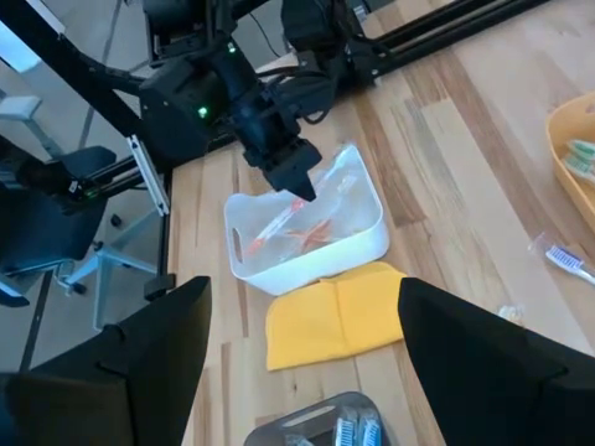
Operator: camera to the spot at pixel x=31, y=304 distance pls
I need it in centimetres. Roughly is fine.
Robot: 196 cm.
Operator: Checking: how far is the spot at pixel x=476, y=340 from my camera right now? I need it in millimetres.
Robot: 74 mm.
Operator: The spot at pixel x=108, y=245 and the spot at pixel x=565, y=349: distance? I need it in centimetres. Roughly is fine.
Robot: 189 cm.
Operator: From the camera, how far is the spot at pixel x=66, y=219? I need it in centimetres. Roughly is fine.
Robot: 133 cm.
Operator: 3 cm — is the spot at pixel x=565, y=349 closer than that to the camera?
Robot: No.
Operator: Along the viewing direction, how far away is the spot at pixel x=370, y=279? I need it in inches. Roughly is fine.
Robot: 20 in.
